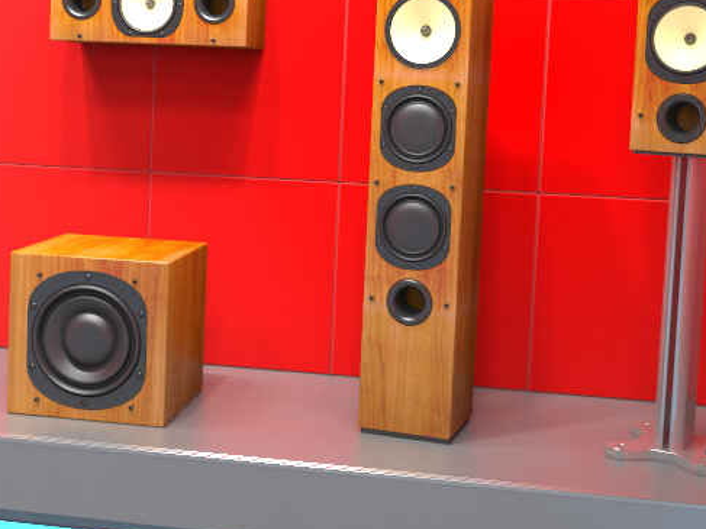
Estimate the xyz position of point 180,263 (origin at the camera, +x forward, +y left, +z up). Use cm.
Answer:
(282, 38, 0)

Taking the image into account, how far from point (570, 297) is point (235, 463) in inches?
41.9

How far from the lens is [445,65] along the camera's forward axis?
8.77 feet

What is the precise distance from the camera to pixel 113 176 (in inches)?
132

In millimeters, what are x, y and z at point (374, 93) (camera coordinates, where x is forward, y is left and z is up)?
(2727, -46, 364)

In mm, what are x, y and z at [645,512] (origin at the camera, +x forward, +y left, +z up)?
(2495, -547, -463)

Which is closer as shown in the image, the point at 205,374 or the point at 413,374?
the point at 413,374

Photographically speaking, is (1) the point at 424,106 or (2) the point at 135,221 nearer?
(1) the point at 424,106

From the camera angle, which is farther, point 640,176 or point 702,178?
point 640,176

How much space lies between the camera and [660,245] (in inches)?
126

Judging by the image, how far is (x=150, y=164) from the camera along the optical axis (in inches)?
131

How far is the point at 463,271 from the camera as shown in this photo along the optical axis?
2.77 m

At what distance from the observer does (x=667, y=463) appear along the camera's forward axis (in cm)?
274

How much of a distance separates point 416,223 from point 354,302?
63 cm

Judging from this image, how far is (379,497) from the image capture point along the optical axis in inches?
101

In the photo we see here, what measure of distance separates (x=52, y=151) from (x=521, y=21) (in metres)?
1.26

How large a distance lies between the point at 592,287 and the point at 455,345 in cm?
61

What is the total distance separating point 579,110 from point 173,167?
3.41 feet

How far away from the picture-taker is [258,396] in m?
3.09

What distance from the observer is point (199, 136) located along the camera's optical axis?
3.31m

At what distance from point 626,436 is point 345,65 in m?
1.12
